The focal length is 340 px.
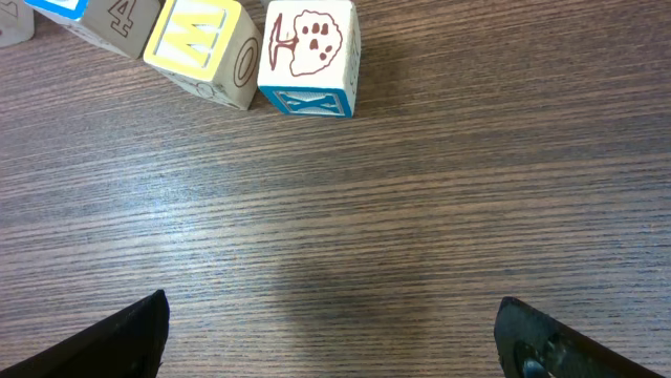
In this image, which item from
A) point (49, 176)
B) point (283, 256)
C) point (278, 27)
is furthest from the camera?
point (49, 176)

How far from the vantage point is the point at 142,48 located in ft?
0.521

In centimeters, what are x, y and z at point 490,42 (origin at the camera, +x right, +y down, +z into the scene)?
(6.3, -5.7, 13.4)

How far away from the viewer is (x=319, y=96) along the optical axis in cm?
11.9

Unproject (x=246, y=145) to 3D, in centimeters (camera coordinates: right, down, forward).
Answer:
(-3.6, -1.8, 14.5)

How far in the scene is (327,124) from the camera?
0.462ft

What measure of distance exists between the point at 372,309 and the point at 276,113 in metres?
0.088

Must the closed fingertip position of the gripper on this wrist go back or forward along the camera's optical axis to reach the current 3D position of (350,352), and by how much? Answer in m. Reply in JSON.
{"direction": "forward", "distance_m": 0.033}

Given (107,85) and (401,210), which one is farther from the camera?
(107,85)

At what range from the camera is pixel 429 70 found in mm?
136

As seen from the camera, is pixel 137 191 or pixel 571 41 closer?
pixel 571 41

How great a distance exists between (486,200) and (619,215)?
1.75 inches

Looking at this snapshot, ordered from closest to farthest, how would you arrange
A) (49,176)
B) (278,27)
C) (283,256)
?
(278,27)
(283,256)
(49,176)

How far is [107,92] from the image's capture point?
0.161 m

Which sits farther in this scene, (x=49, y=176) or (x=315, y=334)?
(x=49, y=176)

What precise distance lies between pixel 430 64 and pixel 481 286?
88 millimetres

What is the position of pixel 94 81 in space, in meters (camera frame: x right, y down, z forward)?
(-0.115, -0.051, 0.163)

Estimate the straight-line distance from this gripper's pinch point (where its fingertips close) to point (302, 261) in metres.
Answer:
0.042

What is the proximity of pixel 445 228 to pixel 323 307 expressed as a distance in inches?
2.18

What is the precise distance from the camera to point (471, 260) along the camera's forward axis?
12.5cm

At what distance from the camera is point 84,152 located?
0.521 feet

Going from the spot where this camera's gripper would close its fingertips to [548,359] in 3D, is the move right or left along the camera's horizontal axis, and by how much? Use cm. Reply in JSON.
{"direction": "right", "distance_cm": 4.7}

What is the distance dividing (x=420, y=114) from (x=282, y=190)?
0.063 m

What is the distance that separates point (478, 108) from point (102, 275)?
174 mm

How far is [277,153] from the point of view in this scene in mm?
143

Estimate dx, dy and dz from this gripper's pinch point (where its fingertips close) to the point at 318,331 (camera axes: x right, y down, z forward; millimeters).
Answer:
(-5, 20, 36)

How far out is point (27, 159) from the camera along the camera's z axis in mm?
164
